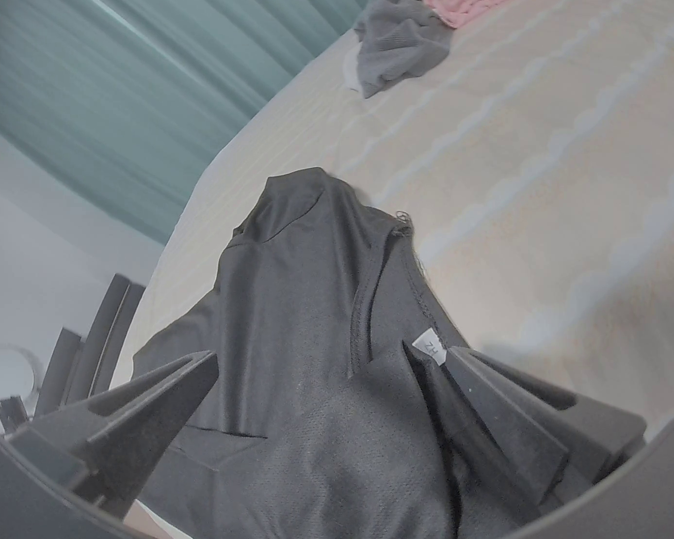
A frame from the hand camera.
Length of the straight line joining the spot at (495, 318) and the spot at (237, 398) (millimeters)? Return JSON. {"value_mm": 206}
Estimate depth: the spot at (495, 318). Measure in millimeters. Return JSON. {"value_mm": 117}
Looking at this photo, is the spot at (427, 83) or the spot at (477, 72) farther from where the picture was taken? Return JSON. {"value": "spot at (427, 83)"}
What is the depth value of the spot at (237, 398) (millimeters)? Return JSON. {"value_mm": 202}
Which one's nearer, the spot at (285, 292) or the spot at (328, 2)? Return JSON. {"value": "spot at (285, 292)"}
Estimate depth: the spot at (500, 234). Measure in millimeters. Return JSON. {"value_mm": 130}
